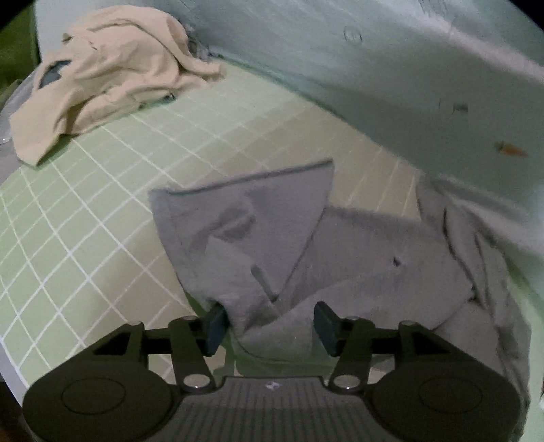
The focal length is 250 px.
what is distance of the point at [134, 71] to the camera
10.8 inches

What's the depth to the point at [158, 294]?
7.9 inches

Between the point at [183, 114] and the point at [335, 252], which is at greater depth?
The point at [183, 114]

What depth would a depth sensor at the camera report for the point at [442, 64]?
9.0 inches

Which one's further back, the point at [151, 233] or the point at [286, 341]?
The point at [151, 233]

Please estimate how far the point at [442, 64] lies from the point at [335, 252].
12.6 inches

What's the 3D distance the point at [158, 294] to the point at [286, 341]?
4.7 inches

